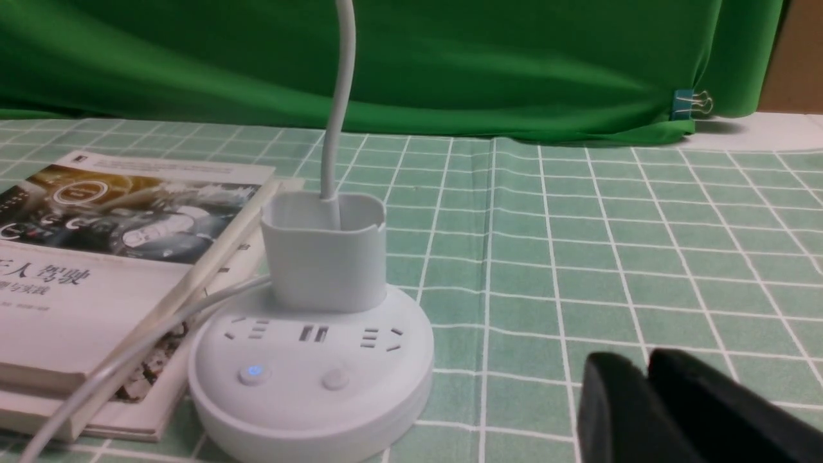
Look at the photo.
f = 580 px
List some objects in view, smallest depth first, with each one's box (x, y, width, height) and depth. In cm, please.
- white round power strip: [188, 286, 246, 177], 29.7 cm
- white plastic charger: [188, 0, 246, 463], 31.2 cm
- book: [0, 151, 278, 245], 38.7 cm
- green cloth: [0, 0, 723, 144], 64.5 cm
- blue binder clip: [670, 89, 43, 31], 65.0 cm

